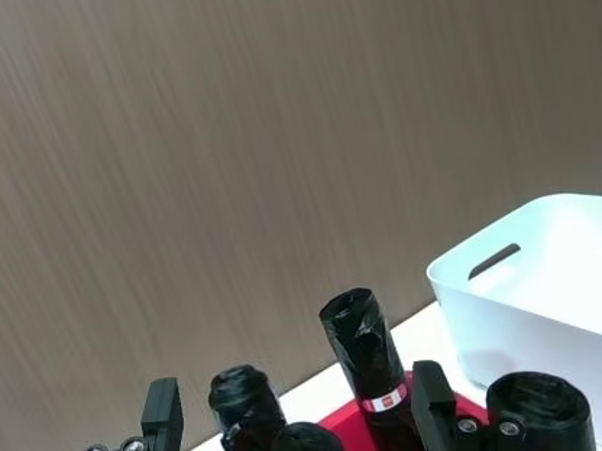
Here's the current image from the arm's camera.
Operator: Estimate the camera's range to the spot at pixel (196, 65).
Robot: About 0.515 meters.
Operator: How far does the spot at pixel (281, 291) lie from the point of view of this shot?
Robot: About 0.597 meters.
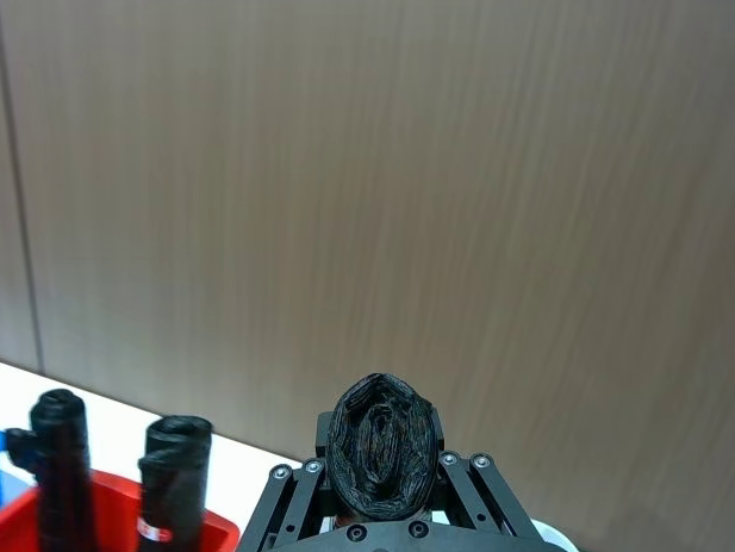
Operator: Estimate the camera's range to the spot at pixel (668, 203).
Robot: About 0.360 meters.
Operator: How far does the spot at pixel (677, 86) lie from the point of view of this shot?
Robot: About 0.337 meters.
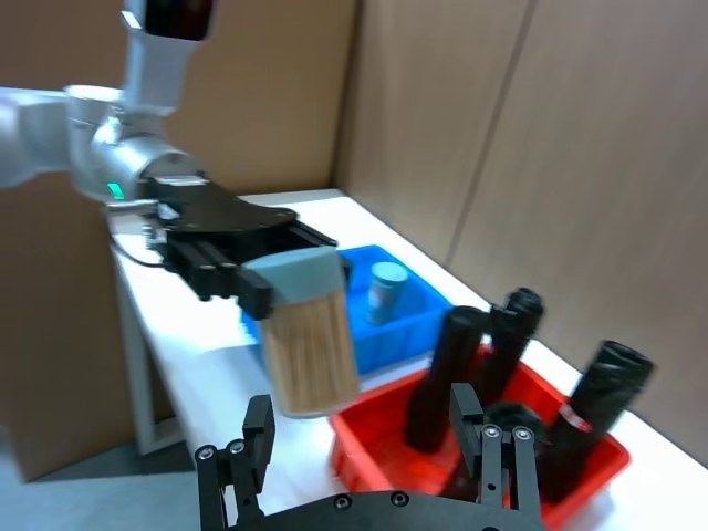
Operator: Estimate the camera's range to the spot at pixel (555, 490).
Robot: About 0.416 meters.
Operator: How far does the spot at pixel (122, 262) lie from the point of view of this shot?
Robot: About 0.645 meters.
